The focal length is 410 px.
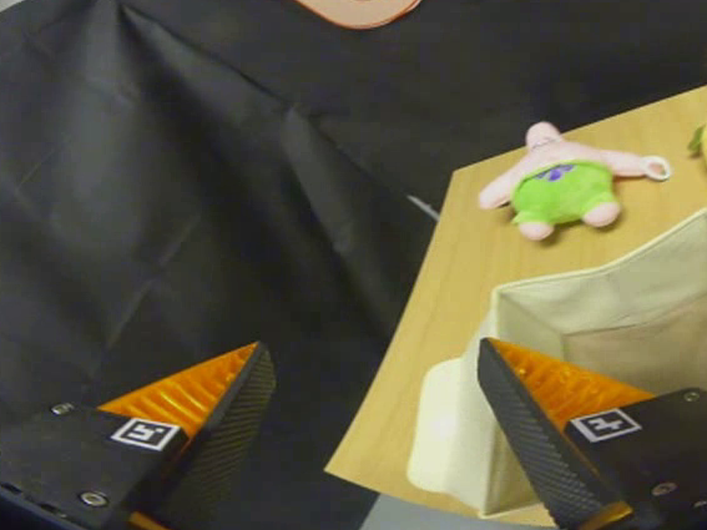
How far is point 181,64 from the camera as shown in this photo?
610 millimetres

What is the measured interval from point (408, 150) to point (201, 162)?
37.6 cm

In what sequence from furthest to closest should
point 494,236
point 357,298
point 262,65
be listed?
point 357,298
point 262,65
point 494,236

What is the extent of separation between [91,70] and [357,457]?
69.5 centimetres

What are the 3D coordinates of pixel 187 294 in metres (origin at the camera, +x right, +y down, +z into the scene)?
(-0.271, 0.059, 0.612)

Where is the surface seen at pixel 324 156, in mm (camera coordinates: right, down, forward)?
(-55, -208, 745)

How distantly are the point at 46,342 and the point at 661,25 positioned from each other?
0.957 meters

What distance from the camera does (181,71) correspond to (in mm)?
615

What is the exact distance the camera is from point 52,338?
45.2 cm

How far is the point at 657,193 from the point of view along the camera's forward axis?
1.010ft

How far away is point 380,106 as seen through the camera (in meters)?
0.639

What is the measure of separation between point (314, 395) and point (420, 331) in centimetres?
37.6

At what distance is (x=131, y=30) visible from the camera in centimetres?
53.9

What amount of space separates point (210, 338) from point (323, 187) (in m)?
0.361

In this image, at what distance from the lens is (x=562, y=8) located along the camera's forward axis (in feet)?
1.207

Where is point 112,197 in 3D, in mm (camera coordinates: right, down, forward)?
(-379, -85, 529)

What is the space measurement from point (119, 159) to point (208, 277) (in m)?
0.248

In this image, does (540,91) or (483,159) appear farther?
(483,159)

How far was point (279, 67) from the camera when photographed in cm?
63.0

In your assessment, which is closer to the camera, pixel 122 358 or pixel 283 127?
pixel 122 358

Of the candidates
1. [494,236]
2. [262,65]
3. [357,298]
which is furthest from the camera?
[357,298]

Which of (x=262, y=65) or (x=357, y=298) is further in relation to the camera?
(x=357, y=298)

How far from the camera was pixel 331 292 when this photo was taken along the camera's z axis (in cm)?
79.3
